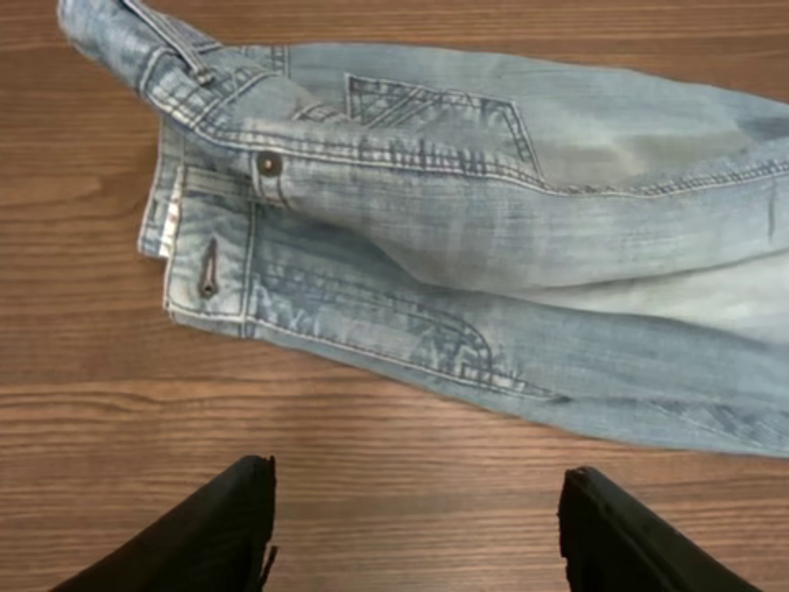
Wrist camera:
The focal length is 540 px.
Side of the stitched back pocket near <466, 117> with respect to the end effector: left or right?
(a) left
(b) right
(b) right
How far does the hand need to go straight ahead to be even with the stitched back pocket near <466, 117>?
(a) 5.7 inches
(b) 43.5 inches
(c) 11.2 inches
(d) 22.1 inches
(c) 11.2 inches
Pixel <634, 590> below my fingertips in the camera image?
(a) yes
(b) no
(a) yes
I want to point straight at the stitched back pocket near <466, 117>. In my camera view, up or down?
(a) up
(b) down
(a) up
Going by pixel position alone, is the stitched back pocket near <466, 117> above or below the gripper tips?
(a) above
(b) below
(a) above
